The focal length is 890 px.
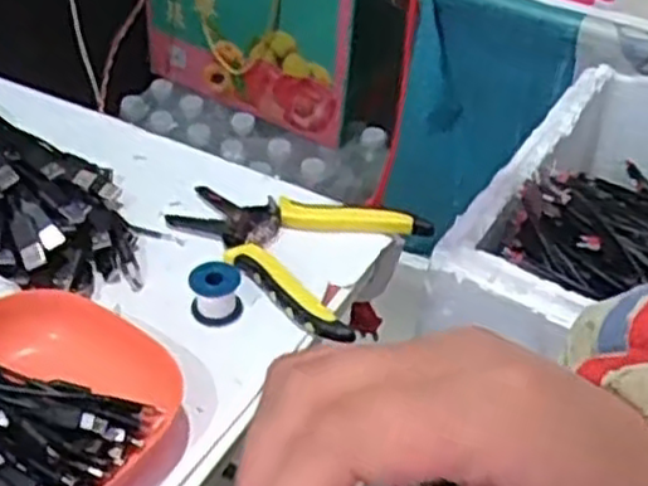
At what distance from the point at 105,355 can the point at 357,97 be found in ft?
2.427

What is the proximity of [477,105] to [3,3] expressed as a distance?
0.524 metres

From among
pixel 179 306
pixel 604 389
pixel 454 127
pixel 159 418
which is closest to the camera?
pixel 604 389

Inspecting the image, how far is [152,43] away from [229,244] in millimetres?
782

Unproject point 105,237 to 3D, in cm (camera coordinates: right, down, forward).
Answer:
(-13.4, -0.3, 54.3)

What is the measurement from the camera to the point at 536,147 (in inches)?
27.56

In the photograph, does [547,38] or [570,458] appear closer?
[570,458]

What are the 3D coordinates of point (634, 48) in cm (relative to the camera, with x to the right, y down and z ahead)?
(27.3, -17.1, 79.4)

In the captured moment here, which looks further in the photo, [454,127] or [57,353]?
[454,127]

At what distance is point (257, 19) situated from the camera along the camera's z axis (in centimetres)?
110.3

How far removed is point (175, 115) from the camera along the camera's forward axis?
1.208 metres

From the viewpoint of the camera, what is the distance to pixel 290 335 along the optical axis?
20.40 inches

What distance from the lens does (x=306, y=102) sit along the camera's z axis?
1.138m

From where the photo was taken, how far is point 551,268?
0.628 m

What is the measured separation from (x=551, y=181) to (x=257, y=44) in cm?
54.4

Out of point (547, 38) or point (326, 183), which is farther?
point (326, 183)

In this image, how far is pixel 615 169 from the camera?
852 millimetres

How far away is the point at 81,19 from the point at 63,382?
68.8 centimetres

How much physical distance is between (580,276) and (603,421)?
398 millimetres

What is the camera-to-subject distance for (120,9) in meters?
1.084

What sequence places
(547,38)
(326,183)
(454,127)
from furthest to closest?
(326,183) → (454,127) → (547,38)

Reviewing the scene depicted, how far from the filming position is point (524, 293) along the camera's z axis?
1.921 feet

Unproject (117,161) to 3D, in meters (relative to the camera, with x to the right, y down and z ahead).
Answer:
(-0.148, -0.058, 0.637)
